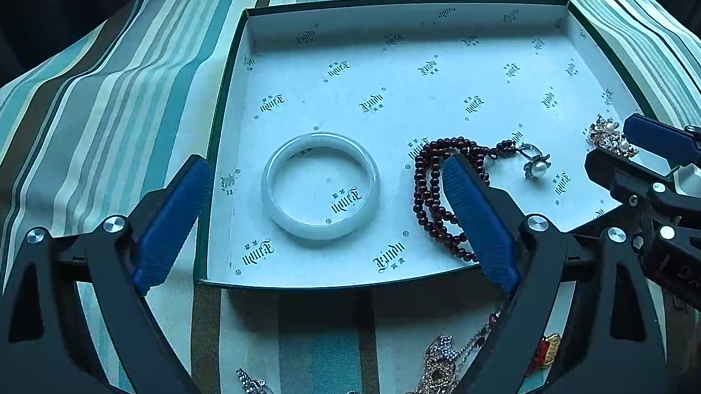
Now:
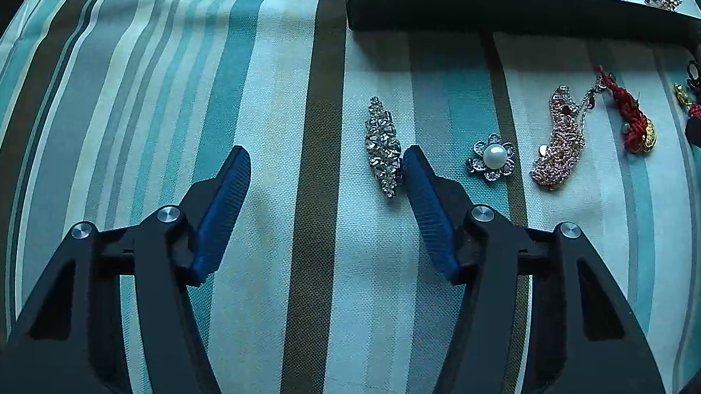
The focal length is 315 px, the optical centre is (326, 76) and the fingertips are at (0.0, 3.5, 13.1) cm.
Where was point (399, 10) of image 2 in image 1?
[260, 289]
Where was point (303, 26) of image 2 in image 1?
[185, 278]
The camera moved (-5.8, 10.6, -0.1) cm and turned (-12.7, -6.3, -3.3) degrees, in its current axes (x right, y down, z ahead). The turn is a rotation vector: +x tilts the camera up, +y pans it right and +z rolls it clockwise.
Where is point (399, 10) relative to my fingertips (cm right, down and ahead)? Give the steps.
Same point in image 1: (260, 289)
Lens distortion: too large to triangulate
Estimated depth ≈ 14.9 cm
Right of the camera ≈ 3.6 cm
Down from the camera ≈ -3.2 cm
From the fingertips = (right, down, depth) - fingertips = (3.6, -3.2, 14.9) - (0.0, 3.5, 13.1) = (3.6, -6.7, 1.8) cm
Between the fingers? no
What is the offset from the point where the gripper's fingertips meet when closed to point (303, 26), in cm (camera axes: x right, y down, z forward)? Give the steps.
Same point in image 1: (185, 278)
Lens distortion: too large to triangulate
Estimated depth ≈ 17.1 cm
Right of the camera = (x - centre x) × depth / focal length = (303 - 326) × 17.1 / 315 = -1.2 cm
Down from the camera = (y - centre y) × depth / focal length = (26 - 76) × 17.1 / 315 = -2.7 cm
From the fingertips = (right, down, depth) - fingertips = (-1.2, -2.7, 17.1) - (0.0, 3.5, 13.1) = (-1.2, -6.2, 4.0) cm
Between the fingers? no
